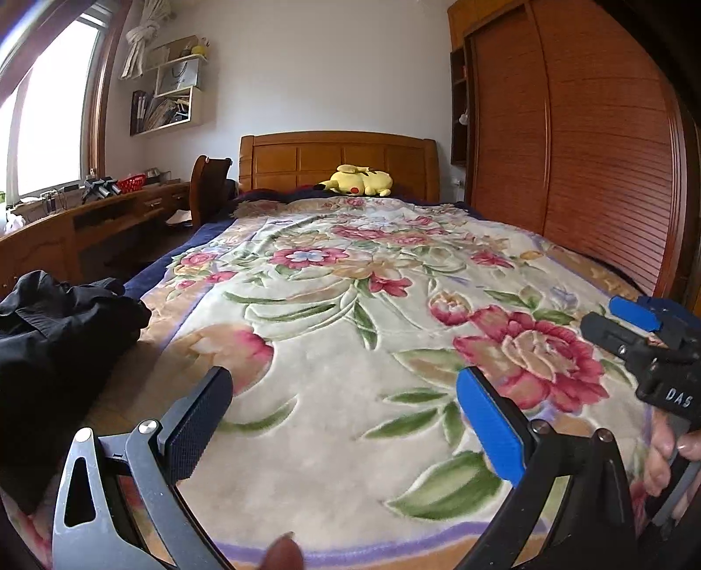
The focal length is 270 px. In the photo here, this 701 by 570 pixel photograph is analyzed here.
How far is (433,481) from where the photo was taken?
6.74 inches

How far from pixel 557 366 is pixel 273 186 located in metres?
1.73

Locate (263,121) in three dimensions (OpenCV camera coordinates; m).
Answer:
(-0.545, -1.180, 1.511)

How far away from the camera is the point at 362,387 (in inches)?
10.87

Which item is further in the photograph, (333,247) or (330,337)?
(333,247)

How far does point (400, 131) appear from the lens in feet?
5.29

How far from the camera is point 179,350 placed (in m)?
0.31

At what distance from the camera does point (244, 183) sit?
1.60 meters

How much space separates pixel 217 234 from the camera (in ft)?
2.98

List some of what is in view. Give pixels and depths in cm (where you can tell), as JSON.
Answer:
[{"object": "chair", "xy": [210, 184], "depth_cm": 109.0}, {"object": "yellow plush toy", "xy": [359, 183], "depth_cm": 148.7}, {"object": "floral blanket", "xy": [350, 307], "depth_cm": 43.8}, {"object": "slatted wardrobe", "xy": [570, 176]}, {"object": "crumpled black garment", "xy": [65, 332]}, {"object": "long wooden desk", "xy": [65, 227]}]

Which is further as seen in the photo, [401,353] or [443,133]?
[443,133]

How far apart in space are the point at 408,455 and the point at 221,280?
48.5 cm

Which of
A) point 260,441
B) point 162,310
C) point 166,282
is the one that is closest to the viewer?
point 260,441

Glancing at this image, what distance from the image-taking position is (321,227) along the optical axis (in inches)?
38.46

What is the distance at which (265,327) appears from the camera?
373 millimetres

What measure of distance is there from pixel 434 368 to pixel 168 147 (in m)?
2.17

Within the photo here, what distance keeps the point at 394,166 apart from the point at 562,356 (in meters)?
1.65

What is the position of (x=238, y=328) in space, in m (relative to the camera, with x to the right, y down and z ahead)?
(-0.152, 0.048, 0.369)
